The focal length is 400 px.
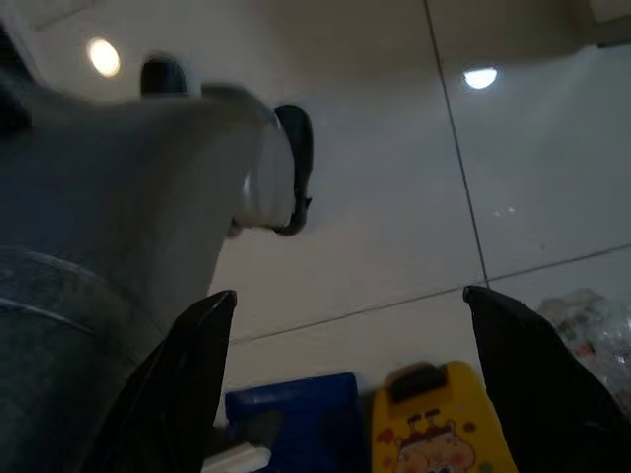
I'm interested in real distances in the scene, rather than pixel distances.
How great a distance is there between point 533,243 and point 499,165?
0.398 ft

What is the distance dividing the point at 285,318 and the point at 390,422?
0.219 metres

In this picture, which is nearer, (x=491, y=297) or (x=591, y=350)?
(x=491, y=297)

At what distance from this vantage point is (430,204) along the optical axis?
1.800ft

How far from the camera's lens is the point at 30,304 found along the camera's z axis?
8.1cm

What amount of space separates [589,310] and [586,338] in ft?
0.129

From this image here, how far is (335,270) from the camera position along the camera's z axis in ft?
1.960

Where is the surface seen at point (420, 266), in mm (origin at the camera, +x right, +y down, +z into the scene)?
(158, 55, 573)

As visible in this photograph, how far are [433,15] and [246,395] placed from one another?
0.635 metres

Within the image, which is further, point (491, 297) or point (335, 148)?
point (335, 148)

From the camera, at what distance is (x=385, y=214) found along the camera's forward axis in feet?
1.846

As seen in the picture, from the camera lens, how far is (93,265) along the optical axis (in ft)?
0.312

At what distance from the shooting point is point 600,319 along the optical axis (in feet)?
1.791

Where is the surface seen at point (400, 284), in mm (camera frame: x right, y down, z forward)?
(131, 82, 583)

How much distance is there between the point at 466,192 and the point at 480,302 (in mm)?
470

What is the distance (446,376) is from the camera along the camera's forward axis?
22.83 inches

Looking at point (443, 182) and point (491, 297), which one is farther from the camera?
point (443, 182)

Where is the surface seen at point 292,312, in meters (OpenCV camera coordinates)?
(-0.033, 0.135, 0.631)

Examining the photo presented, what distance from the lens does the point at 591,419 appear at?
2.58 inches

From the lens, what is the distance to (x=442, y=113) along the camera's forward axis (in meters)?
0.515

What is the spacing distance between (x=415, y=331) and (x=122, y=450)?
0.584 m
